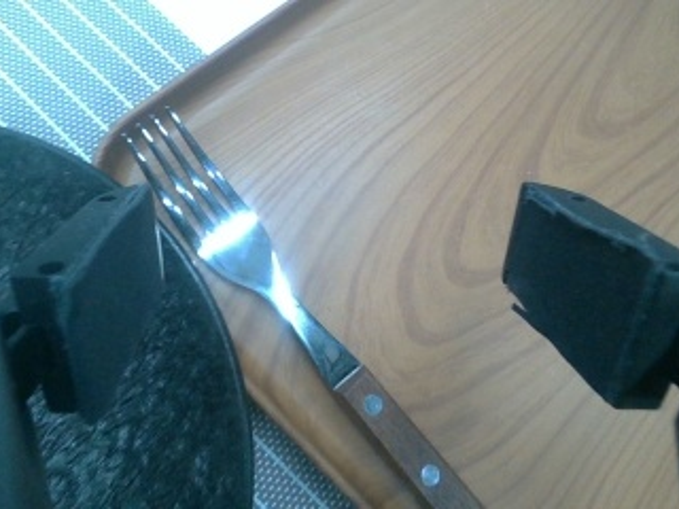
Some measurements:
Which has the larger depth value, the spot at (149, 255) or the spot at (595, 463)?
the spot at (595, 463)
